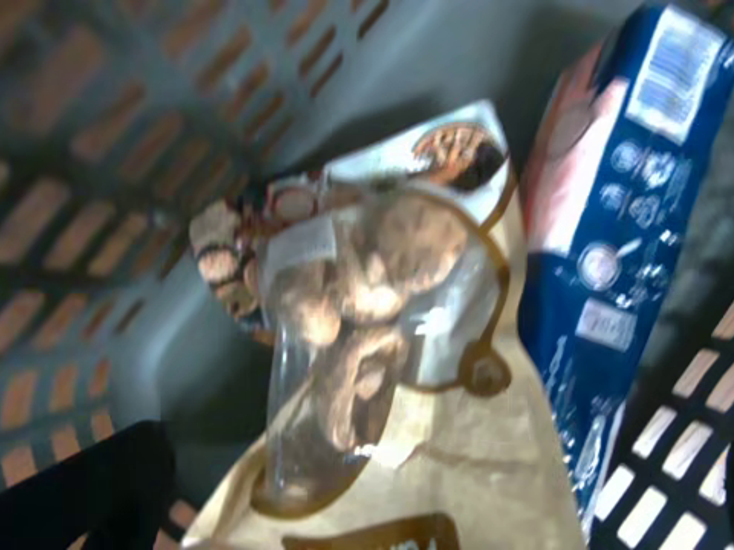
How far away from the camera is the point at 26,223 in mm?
144

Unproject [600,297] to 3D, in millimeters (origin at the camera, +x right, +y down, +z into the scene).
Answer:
(89, 8, 183)

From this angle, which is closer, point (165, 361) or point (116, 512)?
point (116, 512)

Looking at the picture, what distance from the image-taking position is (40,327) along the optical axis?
0.180m

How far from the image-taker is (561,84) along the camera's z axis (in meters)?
0.227

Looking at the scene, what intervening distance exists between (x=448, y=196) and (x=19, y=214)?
14.7 cm

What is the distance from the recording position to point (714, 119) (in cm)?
18.7

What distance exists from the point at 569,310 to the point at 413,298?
0.060 metres

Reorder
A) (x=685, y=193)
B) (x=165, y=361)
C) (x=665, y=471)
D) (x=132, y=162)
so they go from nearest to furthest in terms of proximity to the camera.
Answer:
(x=132, y=162) → (x=685, y=193) → (x=665, y=471) → (x=165, y=361)

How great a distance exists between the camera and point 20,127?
12.2cm

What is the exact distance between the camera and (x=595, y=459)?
0.182 meters

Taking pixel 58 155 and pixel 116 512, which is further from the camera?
pixel 58 155

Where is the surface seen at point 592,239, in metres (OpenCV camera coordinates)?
(0.087, -0.014, 0.184)

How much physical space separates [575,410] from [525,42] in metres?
0.197

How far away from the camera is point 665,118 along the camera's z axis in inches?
7.27

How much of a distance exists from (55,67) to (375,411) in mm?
145

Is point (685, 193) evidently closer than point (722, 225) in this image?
Yes

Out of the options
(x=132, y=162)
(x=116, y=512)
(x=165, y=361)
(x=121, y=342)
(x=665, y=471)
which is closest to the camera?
(x=116, y=512)

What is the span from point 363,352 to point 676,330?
0.175 m

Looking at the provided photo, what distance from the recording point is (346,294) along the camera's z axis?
0.199 m

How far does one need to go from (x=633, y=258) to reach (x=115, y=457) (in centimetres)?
18.0

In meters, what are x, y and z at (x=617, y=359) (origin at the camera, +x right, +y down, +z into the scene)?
(0.096, 0.033, 0.183)

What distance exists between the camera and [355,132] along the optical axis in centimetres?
26.6
